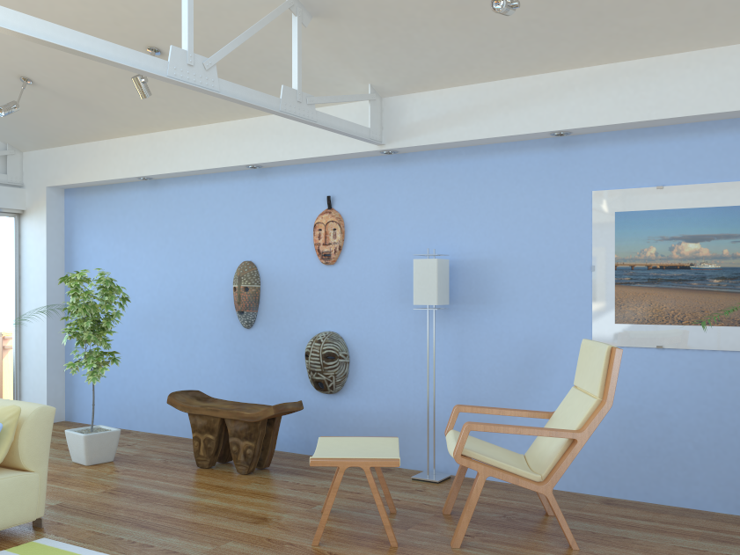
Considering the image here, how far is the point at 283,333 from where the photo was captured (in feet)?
19.6

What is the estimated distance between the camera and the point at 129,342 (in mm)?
6877

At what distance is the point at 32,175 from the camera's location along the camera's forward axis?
728 cm

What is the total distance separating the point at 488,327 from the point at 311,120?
5.76 ft

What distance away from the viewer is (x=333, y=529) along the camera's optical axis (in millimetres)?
4045

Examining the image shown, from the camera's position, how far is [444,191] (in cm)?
529

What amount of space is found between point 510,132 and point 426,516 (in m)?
2.35

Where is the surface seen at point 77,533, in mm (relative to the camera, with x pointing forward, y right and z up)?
(3965, -1504, -1318)

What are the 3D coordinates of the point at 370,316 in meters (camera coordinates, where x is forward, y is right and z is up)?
(5.59, 0.00, -0.28)

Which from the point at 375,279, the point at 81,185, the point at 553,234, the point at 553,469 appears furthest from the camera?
the point at 81,185

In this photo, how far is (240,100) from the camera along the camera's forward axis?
13.2 feet

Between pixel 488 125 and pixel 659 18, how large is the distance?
1.18 m

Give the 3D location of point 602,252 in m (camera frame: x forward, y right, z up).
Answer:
(4.73, 1.40, 0.15)

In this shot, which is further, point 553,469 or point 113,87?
point 113,87

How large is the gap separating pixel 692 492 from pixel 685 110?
2146 millimetres

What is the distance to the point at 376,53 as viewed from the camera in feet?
15.9

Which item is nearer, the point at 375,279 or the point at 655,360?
the point at 655,360

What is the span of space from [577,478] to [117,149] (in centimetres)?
457

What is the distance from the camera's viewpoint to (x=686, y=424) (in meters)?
4.48

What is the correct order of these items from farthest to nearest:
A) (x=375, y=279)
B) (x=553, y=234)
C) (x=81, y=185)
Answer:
(x=81, y=185), (x=375, y=279), (x=553, y=234)

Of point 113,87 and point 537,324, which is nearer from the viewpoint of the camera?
point 537,324

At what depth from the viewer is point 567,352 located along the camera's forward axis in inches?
191

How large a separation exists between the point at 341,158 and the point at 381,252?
29.8 inches
